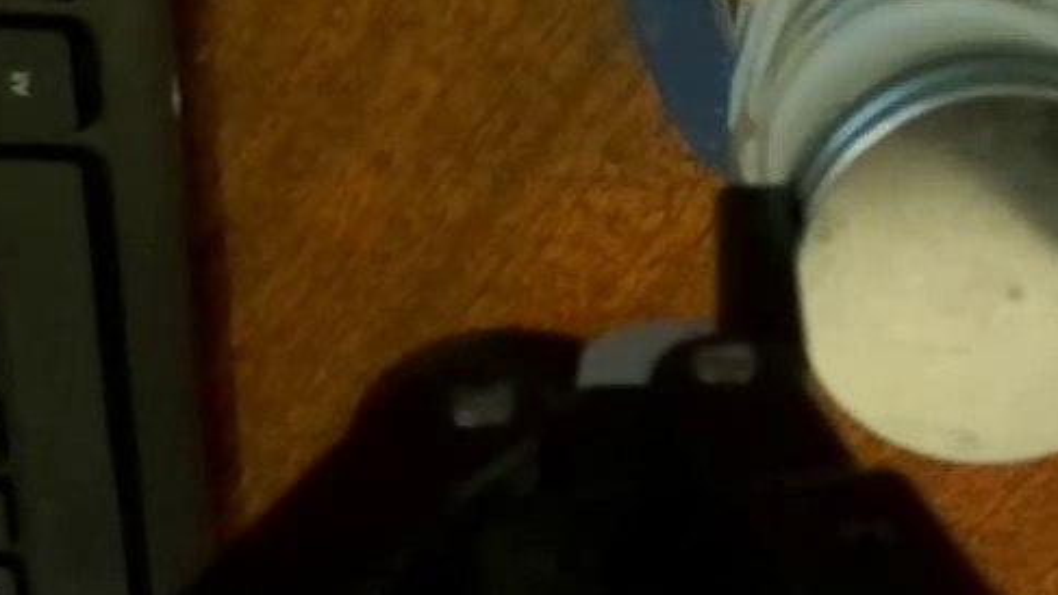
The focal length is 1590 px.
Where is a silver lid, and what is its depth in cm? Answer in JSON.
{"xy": [1002, 209], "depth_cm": 16.2}
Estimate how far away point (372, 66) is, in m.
0.282
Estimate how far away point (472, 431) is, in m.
0.114
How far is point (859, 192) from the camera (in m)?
0.162
